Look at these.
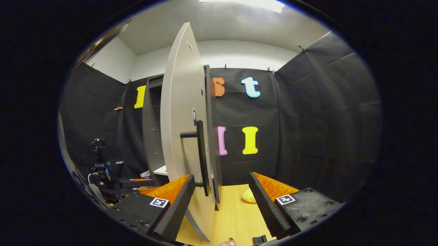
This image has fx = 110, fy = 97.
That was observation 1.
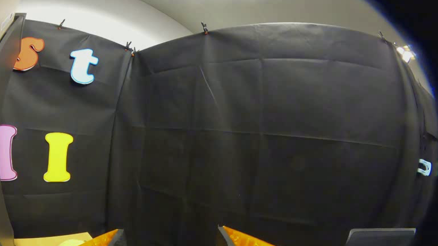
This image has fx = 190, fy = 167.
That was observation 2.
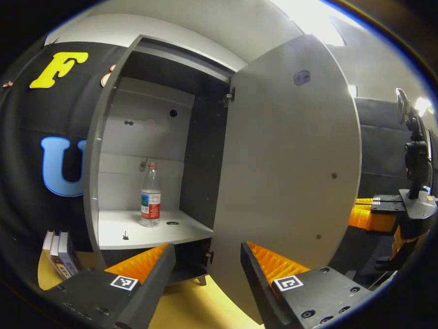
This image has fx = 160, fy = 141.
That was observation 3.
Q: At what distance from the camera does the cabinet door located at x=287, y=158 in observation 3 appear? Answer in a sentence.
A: The depth of the cabinet door located at x=287, y=158 in observation 3 is 310 millimeters.
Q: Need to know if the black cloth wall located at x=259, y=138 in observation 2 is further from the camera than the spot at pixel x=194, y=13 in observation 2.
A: Nope.
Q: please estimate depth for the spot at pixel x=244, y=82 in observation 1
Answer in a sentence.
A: The photo places the spot at pixel x=244, y=82 in observation 1 at a depth of 1074 millimeters.
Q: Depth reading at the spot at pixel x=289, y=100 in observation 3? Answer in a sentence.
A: Relative to the camera, the spot at pixel x=289, y=100 in observation 3 sits at a depth of 309 millimeters.
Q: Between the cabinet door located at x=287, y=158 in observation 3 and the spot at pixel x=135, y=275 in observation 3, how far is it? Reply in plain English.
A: Straight-line distance, the spot at pixel x=135, y=275 in observation 3 to the cabinet door located at x=287, y=158 in observation 3: 329 millimeters.
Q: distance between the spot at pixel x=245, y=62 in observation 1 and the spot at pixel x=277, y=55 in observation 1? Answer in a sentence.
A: The distance from the spot at pixel x=245, y=62 in observation 1 to the spot at pixel x=277, y=55 in observation 1 is 717 millimeters.
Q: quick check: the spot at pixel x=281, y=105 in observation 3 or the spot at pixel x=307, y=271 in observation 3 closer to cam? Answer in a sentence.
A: Weighing the spot at pixel x=281, y=105 in observation 3 against the spot at pixel x=307, y=271 in observation 3 for camera distance, the nearer is the spot at pixel x=307, y=271 in observation 3.
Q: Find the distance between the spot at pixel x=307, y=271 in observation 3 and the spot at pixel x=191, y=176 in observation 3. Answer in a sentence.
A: The Euclidean distance from the spot at pixel x=307, y=271 in observation 3 to the spot at pixel x=191, y=176 in observation 3 measures 595 millimeters.
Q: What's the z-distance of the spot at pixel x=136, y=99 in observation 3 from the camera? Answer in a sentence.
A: The spot at pixel x=136, y=99 in observation 3 lies at roughly 538 millimeters from the camera.
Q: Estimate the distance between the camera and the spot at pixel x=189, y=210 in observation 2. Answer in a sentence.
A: Seen from the camera, the spot at pixel x=189, y=210 in observation 2 lies at a depth of 740 millimeters.
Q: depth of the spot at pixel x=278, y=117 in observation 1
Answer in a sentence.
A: The photo places the spot at pixel x=278, y=117 in observation 1 at a depth of 1073 millimeters.
